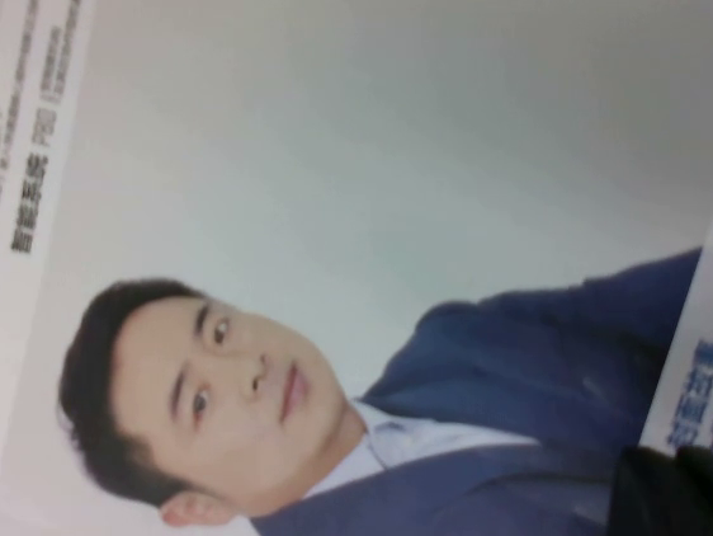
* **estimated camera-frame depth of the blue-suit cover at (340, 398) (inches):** 6
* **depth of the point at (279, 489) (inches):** 6
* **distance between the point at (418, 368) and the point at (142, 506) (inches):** 3
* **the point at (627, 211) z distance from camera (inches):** 5
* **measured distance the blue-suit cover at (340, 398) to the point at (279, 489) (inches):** 1
